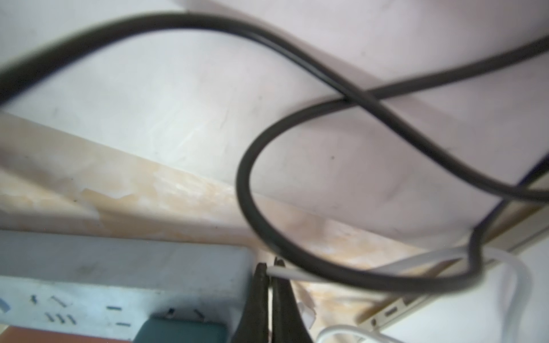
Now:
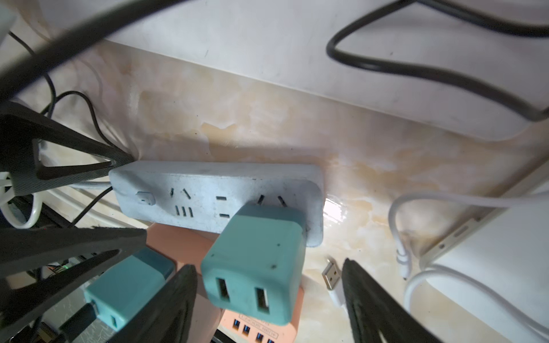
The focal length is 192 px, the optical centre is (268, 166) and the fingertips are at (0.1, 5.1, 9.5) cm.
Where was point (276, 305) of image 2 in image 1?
out of view
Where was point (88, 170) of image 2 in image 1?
out of view
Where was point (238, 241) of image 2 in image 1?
out of view
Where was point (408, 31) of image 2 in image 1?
[351, 134]
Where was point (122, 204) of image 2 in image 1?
out of view
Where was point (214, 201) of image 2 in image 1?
[104, 311]
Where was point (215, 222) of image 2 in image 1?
[112, 330]
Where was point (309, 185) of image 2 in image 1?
[233, 302]
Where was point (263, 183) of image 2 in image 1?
[172, 298]
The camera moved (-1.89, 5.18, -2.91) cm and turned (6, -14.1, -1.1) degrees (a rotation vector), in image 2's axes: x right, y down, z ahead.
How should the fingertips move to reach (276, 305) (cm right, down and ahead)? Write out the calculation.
Same point in image 1: out of view, so can't triangulate
Depth ≈ 7.7 cm
Right of the camera ≈ 0.3 cm
Down from the camera ≈ 5.2 cm
Offset = (right, down, depth) - fingertips = (0.3, 5.2, 7.7) - (0.1, 5.1, 9.5) = (0.2, 0.1, -1.8) cm
Between the fingers? yes
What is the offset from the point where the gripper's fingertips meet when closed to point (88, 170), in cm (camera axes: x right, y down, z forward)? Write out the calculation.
Same point in image 1: out of view, so can't triangulate
Depth ≈ 16.5 cm
Right of the camera = (x - centre x) * depth / focal length = (88 - 268) * 16.5 / 192 = -15.5 cm
Down from the camera = (y - centre y) * depth / focal length = (170 - 166) * 16.5 / 192 = 0.3 cm
Offset = (right, down, depth) - fingertips = (-15.5, 0.3, 16.5) - (0.1, 5.1, 9.5) = (-15.6, -4.8, 7.0) cm
Between the fingers? no
